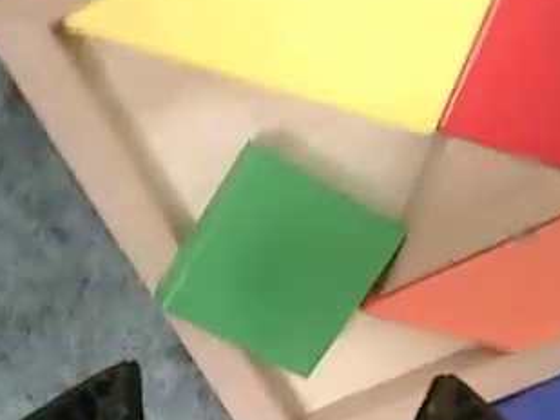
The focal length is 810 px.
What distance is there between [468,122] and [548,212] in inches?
0.95

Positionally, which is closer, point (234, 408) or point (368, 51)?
point (368, 51)

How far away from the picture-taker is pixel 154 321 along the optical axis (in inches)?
6.90

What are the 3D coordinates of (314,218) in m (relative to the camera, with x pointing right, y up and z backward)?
(0.007, -0.002, -0.159)

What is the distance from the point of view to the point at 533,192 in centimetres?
15.9

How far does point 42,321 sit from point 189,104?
0.06m

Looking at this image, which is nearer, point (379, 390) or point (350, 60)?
point (350, 60)

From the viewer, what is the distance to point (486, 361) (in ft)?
0.57

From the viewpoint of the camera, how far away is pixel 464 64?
0.493ft

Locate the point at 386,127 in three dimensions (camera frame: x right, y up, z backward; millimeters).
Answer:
(20, 16, -159)

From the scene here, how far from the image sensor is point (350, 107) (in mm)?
153

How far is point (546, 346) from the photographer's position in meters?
0.17

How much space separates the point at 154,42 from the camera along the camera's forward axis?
0.15 meters

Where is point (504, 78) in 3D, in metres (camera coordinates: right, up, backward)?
(0.040, 0.023, -0.152)

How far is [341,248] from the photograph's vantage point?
0.16 metres

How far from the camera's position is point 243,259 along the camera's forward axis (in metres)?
0.16

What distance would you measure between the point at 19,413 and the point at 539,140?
12.6cm

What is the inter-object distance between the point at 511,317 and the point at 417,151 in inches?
1.56

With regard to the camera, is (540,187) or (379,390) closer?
(540,187)

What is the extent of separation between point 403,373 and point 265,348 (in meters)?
0.03

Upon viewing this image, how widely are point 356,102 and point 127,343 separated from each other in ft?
0.24
